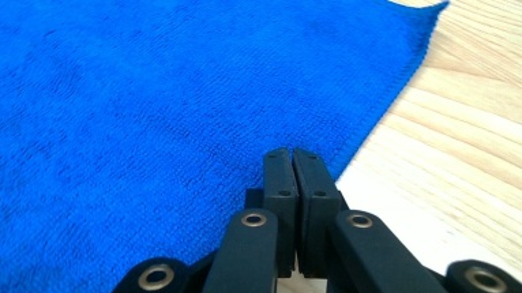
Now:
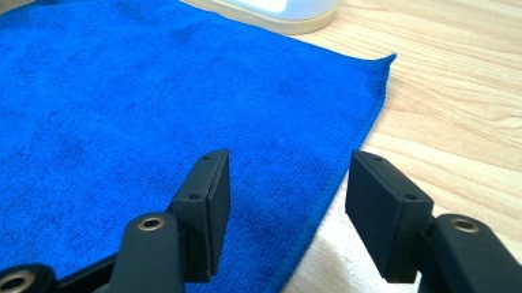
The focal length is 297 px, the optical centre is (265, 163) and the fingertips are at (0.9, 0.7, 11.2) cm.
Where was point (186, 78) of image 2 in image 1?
[200, 8]
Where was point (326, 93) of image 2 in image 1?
[358, 41]
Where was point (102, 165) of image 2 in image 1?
[100, 96]
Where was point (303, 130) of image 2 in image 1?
[326, 80]
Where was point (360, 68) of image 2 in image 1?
[401, 17]
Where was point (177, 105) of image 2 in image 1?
[188, 38]
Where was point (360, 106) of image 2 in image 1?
[395, 61]
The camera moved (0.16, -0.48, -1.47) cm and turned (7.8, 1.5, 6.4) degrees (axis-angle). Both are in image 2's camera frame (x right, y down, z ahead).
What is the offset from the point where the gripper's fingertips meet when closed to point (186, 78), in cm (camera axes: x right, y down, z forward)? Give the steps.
Same point in image 1: (200, 8)
Lens distortion: small
With the camera's turn undone = (200, 8) rotated by (-7.8, -1.5, -6.4) degrees = (182, 63)
Shift in y = 63 - 78 = -15 px
Pixels from centre = 63 - 163 = -100 px
Depth = (focal length * move down - pixels from centre * move ahead) / shift = (297 * (-0.48) - (-100) * (-1.47)) / (-15) = (-142.56 - 147) / (-15) = -289.56 / (-15) = 19.3 cm
Right of the camera = (x - centre x) * depth / focal length = (186 - 265) * 19.3 / 297 = -5.1 cm
Down from the camera = (y - centre y) * depth / focal length = (78 - 163) * 19.3 / 297 = -5.5 cm
Offset = (right, down, depth) - fingertips = (-5.1, -5.5, 19.3) - (0.9, 0.7, 11.2) = (-6.0, -6.2, 8.1) cm
Between the fingers? no
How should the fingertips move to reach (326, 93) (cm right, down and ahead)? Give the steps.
Same point in image 1: (358, 41)
Lens distortion: small
With the camera's turn undone = (358, 41) rotated by (-7.8, -1.5, -6.4) degrees = (334, 78)
Shift in y = 78 - 93 = -15 px
Pixels from centre = 78 - 163 = -85 px
Depth = (focal length * move down - pixels from centre * move ahead) / shift = (297 * (-0.48) - (-85) * (-1.47)) / (-15) = (-142.56 - 124.95) / (-15) = -267.51 / (-15) = 17.8 cm
Right of the camera = (x - centre x) * depth / focal length = (326 - 265) * 17.8 / 297 = 3.7 cm
Down from the camera = (y - centre y) * depth / focal length = (93 - 163) * 17.8 / 297 = -4.2 cm
Offset = (right, down, depth) - fingertips = (3.7, -4.2, 17.8) - (0.9, 0.7, 11.2) = (2.8, -4.9, 6.6) cm
Between the fingers? no
